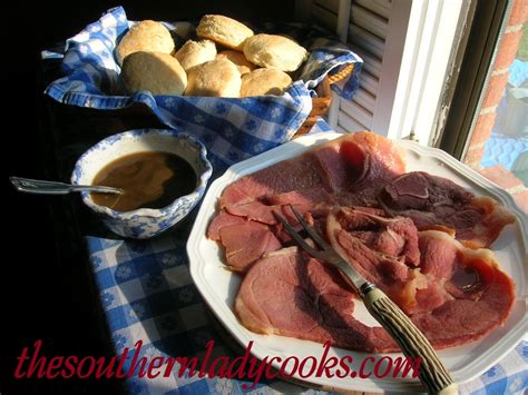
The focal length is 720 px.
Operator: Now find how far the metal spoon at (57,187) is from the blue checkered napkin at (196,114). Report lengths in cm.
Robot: ~15.7 centimetres.
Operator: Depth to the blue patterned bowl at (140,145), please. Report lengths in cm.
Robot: ~68.6 centimetres.
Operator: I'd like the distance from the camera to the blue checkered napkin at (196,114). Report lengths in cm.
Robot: ~71.3 centimetres.
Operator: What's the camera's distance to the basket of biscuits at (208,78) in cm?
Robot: ~73.9 centimetres.
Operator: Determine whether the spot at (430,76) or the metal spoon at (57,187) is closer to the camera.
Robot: The metal spoon at (57,187).
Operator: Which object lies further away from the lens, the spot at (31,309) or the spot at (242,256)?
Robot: The spot at (31,309).
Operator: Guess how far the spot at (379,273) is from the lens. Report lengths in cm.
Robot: ~59.0 centimetres.
